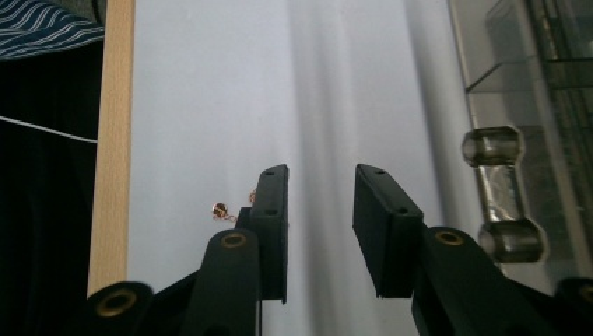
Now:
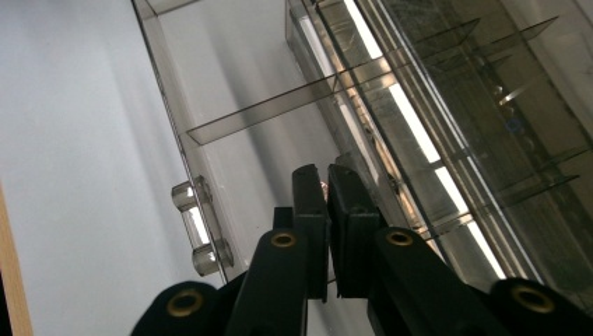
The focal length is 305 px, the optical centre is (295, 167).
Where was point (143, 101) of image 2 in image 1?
[312, 32]
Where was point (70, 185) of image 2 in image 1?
[209, 98]
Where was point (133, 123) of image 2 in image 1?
[296, 53]
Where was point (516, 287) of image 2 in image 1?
on the gripper
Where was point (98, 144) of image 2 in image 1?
[251, 63]
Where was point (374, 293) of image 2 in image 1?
on the gripper
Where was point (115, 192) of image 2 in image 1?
[258, 123]
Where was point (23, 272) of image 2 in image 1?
[132, 179]
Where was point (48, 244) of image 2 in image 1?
[167, 157]
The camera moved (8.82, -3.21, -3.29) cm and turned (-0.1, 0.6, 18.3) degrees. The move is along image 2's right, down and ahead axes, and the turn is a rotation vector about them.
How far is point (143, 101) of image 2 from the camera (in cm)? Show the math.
Same point in image 1: (312, 32)
Lens distortion: small
Without the rotation = (312, 32) rotated by (0.1, -0.6, -18.3) degrees = (265, 33)
Disparity in x = 265 - 143 = 122 px
Pixels from centre = 265 - 295 = -30 px
Depth = (focal length × move right - pixels from centre × move ahead) / disparity = (305 × 8.82 - (-30) × (-3.29)) / 122 = (2690.1 - 98.7) / 122 = 2591.4 / 122 = 21.2 cm
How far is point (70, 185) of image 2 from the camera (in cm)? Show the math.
Same point in image 1: (209, 98)
Lens distortion: small
Without the rotation = (209, 98) rotated by (0.1, -0.6, -18.3) degrees = (188, 128)
Disparity in x = 188 - 70 = 118 px
Pixels from centre = 188 - 295 = -107 px
Depth = (focal length × move right - pixels from centre × move ahead) / disparity = (305 × 8.82 - (-107) × (-3.29)) / 118 = (2690.1 - 352.03) / 118 = 2338.07 / 118 = 19.8 cm
